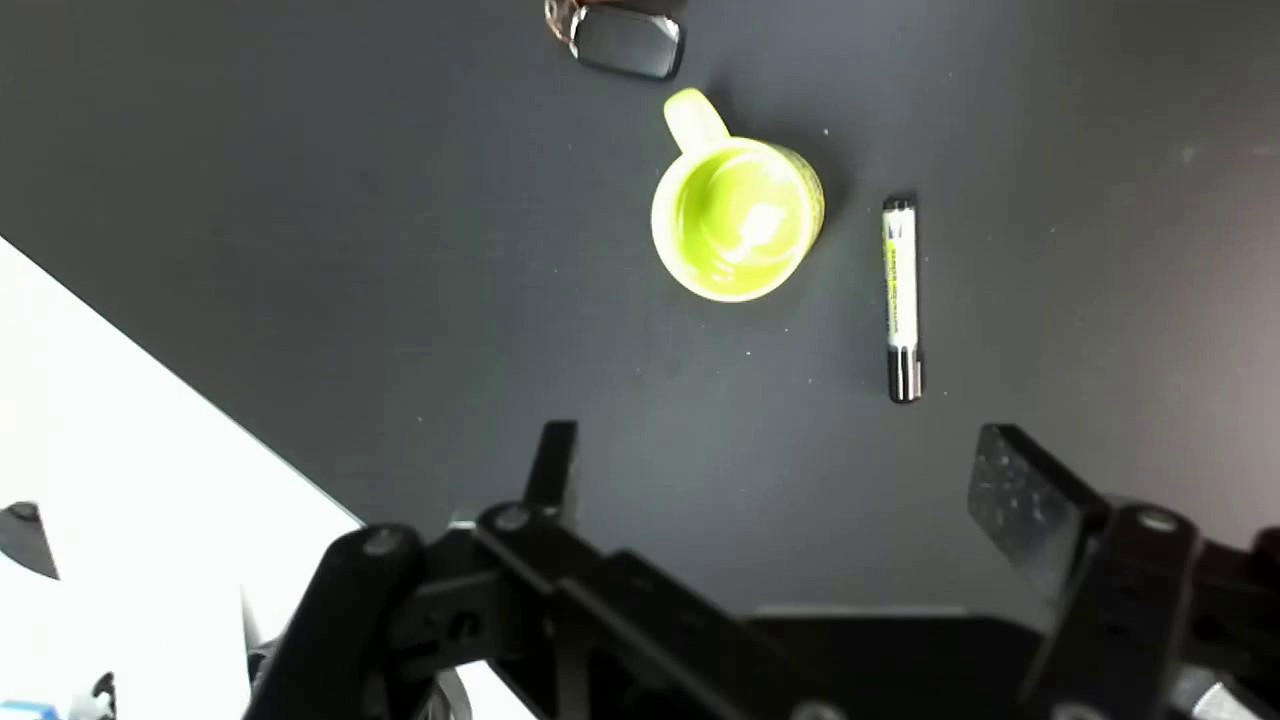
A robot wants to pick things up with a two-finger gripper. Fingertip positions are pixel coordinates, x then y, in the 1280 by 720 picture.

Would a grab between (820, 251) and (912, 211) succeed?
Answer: No

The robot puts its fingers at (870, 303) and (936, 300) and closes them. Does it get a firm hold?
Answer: Yes

